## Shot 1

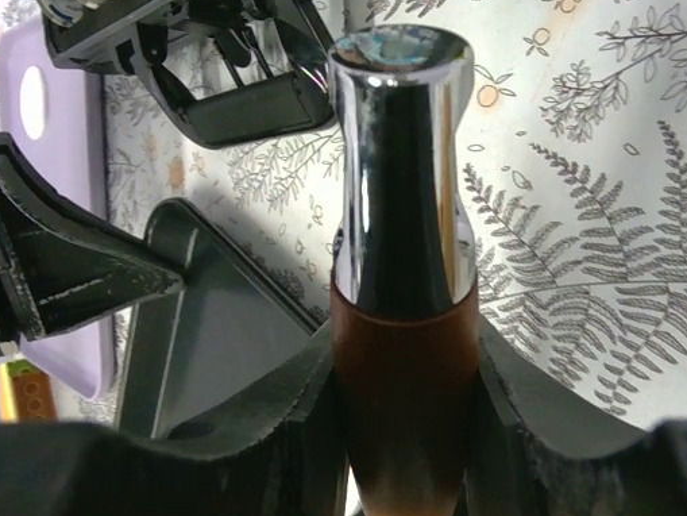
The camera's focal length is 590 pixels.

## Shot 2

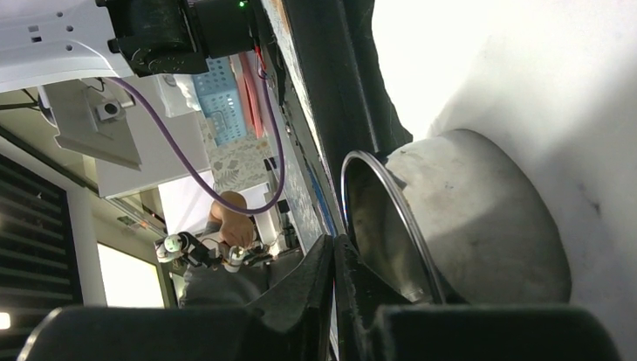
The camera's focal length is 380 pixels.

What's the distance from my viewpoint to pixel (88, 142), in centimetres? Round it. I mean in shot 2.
81
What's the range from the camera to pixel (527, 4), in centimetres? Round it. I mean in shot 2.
6
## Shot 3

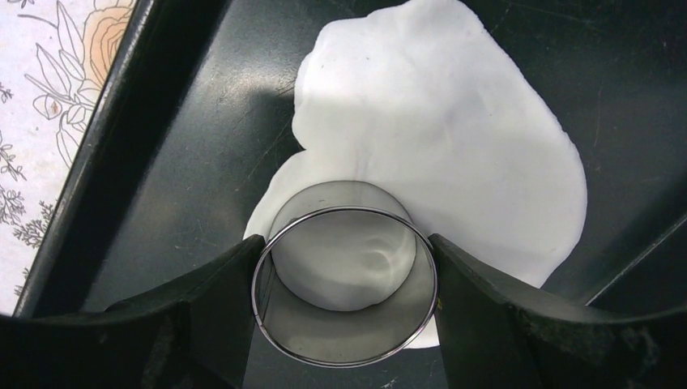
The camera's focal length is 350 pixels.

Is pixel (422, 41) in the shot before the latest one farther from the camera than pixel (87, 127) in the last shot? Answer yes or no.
No
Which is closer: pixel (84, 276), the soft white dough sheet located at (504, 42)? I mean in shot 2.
soft white dough sheet located at (504, 42)
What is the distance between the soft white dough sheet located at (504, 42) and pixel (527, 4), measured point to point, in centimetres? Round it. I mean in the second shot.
1
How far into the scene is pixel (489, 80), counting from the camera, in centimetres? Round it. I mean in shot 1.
20
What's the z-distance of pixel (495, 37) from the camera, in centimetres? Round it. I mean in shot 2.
8
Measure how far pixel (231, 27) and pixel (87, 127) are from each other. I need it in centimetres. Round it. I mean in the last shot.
7
